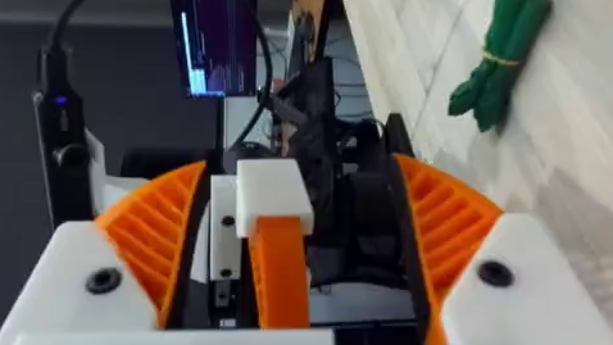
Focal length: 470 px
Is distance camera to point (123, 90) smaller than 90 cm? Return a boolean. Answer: false
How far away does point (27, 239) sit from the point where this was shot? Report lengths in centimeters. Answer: 161.7 cm
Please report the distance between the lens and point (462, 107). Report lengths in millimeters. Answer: 324 mm
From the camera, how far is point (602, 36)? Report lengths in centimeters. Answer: 23.5 cm
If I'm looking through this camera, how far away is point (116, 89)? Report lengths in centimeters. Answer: 190.1 cm
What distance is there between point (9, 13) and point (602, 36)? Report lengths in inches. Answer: 89.1 in
